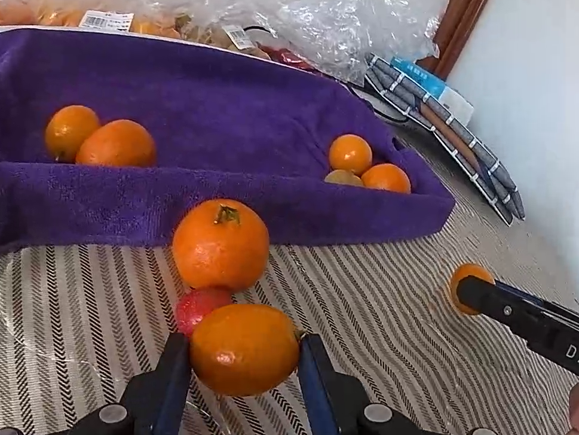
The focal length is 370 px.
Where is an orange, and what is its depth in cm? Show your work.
Pixel: (244, 350)
Opposite edges: (189, 350), (299, 350)
Size in the image = 299 − 189 = 110 px
Physical size ≈ 3.4 cm
Depth = focal length × physical size ÷ size in the image = 370 × 3.4 ÷ 110 = 11.4 cm
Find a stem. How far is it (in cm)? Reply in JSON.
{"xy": [227, 215], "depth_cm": 15.0}
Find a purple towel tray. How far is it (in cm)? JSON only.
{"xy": [190, 194], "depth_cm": 15.9}
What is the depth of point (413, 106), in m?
0.422
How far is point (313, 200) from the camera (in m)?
0.190
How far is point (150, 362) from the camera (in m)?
0.132
